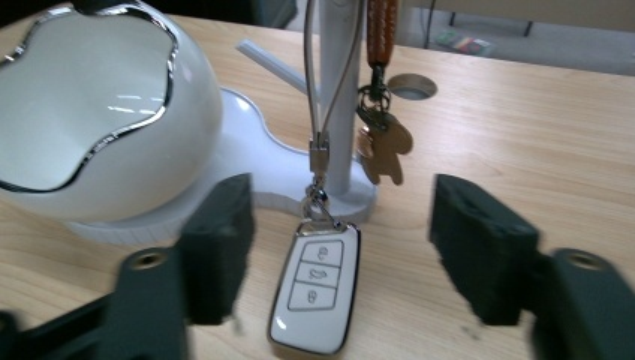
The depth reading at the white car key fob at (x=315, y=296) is 16 cm.
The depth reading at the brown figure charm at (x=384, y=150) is 19 cm.
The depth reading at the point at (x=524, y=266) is 7 cm.
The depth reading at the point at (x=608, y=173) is 24 cm.
